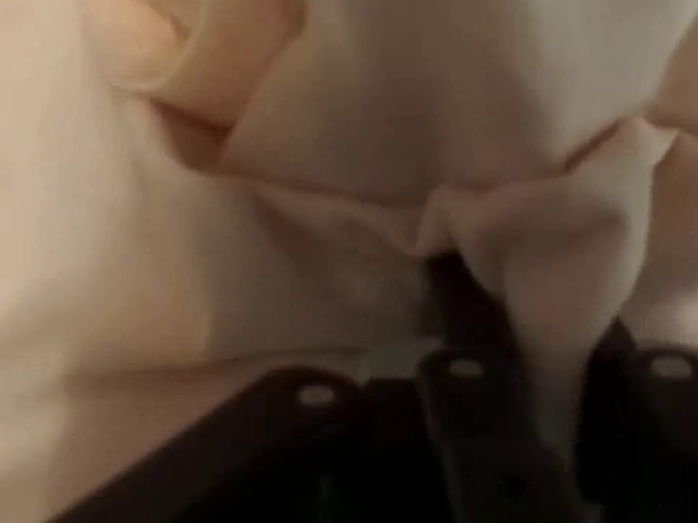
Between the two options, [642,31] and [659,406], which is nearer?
[659,406]

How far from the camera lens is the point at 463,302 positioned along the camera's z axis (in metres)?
0.15

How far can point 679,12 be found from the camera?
0.16 m

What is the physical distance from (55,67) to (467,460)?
129 mm

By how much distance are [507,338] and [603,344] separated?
1.2 cm

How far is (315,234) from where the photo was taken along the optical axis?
171mm

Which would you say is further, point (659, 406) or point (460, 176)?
point (460, 176)

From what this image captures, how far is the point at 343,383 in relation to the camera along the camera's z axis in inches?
4.87

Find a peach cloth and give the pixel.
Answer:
(9,188)

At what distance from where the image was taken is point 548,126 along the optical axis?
0.15m

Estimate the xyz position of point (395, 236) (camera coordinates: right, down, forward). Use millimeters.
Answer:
(7, -4, 166)

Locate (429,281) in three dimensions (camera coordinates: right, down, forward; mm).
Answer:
(12, 3, 160)

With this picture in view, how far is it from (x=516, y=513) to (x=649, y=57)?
86mm

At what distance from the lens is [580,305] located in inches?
5.66

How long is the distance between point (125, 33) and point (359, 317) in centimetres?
7.3

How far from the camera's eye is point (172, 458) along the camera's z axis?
110 mm

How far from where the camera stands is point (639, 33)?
0.16 meters
